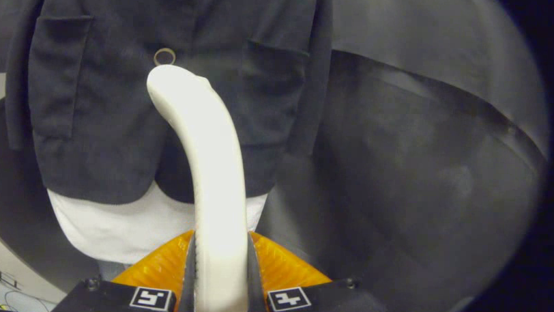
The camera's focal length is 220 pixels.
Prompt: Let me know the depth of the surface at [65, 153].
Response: around 12.7 cm

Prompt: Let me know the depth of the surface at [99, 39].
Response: around 10.8 cm

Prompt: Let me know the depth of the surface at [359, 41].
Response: around 42.2 cm

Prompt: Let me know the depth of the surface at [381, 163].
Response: around 43.4 cm

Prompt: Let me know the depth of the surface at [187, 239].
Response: around 11.6 cm

